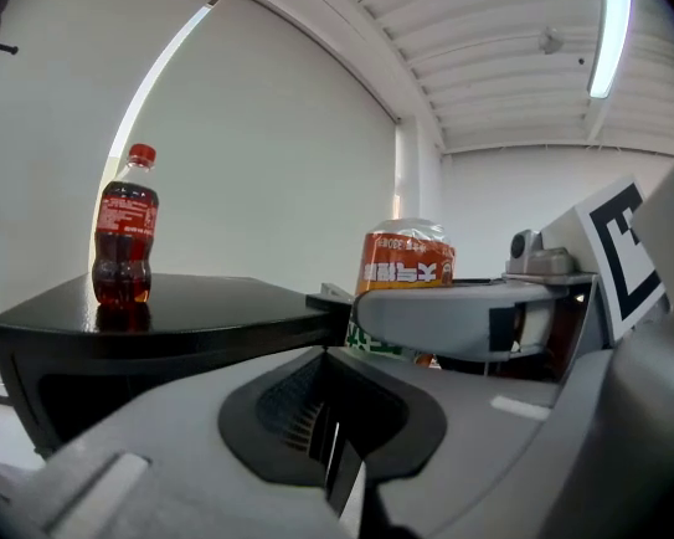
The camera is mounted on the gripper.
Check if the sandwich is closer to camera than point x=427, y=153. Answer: Sandwich not visible.
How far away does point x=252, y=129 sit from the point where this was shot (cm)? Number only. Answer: 61.3
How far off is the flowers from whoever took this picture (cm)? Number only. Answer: Not in this picture.
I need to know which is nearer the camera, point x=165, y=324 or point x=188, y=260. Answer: point x=165, y=324
